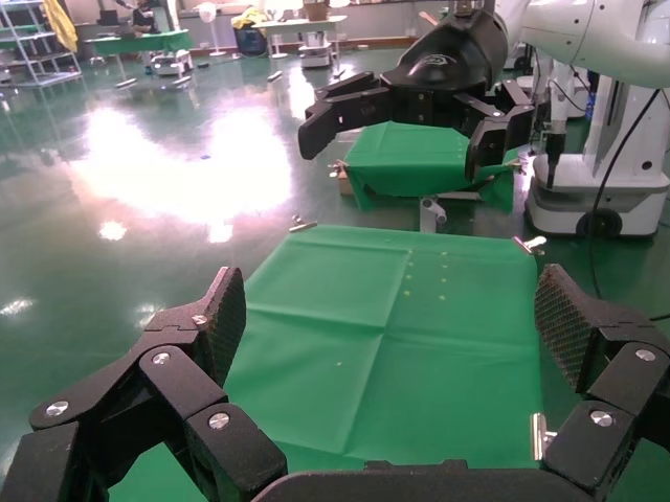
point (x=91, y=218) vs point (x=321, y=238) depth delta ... 6 ft
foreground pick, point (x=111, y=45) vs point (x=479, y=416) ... Point (x=479, y=416)
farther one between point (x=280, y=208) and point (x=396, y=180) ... Point (x=280, y=208)
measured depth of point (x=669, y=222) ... 7 ft
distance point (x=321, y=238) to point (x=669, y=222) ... 6 ft
